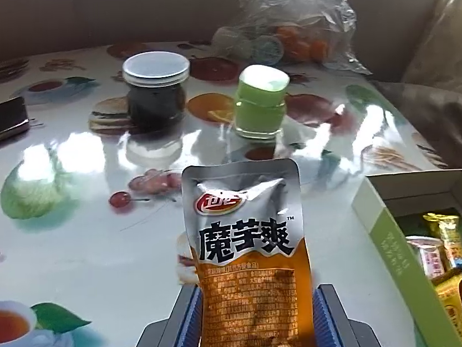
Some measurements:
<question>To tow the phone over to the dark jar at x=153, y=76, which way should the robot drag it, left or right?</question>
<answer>right</answer>
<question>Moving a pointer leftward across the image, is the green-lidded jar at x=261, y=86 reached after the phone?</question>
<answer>no</answer>
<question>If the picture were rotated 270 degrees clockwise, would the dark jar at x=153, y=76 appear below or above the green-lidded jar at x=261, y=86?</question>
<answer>below</answer>
